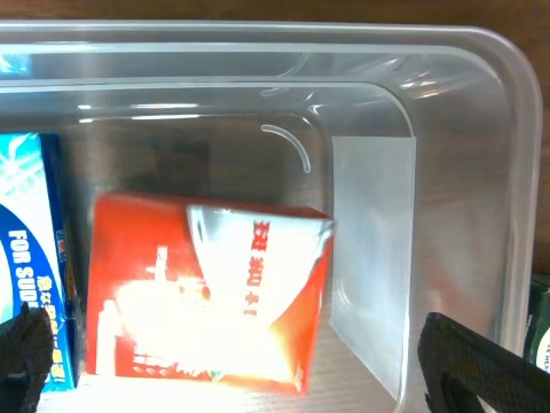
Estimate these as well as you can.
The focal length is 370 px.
offset to the container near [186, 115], gripper frame: 1 inch left / 2 inches up / 4 inches forward
